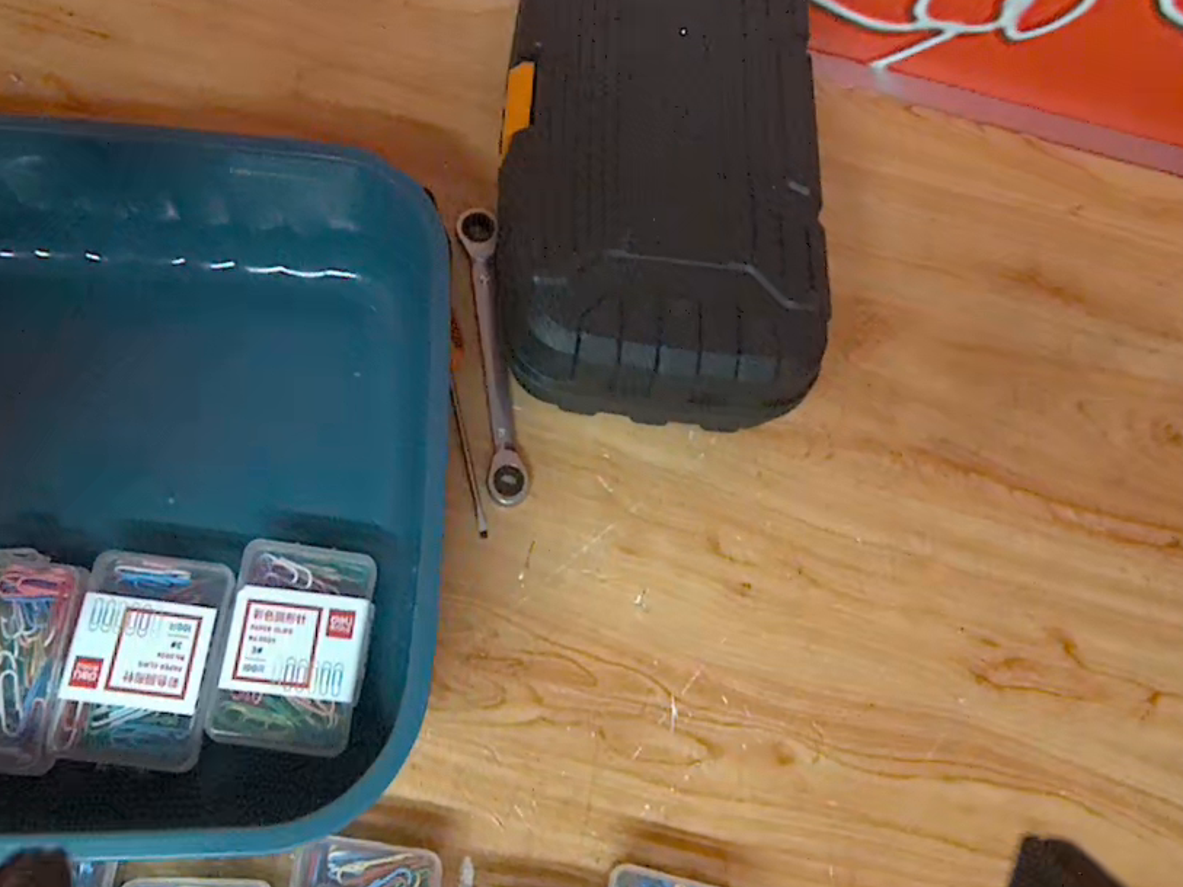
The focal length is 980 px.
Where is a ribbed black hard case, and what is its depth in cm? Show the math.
Pixel: (665, 307)
Edge pixels: (502, 157), (818, 168)
Apparent span = sqrt((818 - 502)^2 + (168 - 157)^2) = 316 px
Actual span: about 14.2 cm
Depth = focal length * actual span / apparent span = 980 * 14.2 / 316 = 44.0 cm
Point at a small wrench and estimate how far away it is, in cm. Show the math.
Pixel: (510, 477)
Edge pixels: (476, 210), (511, 506)
Apparent span = sqrt((511 - 476)^2 + (506 - 210)^2) = 298 px
Actual span: about 14.1 cm
Depth = focal length * actual span / apparent span = 980 * 14.1 / 298 = 46.4 cm
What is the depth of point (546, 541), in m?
0.424
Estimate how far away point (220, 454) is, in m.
0.419
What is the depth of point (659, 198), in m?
0.422
